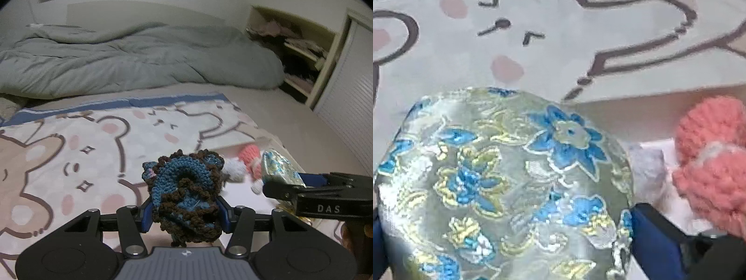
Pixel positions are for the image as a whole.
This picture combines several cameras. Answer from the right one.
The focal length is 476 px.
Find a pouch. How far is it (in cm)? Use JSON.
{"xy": [502, 225], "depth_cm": 11.0}
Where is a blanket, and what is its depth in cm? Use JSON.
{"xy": [395, 59], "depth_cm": 48.8}
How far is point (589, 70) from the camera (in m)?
0.442
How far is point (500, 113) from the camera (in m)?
0.131
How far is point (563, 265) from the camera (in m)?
0.105
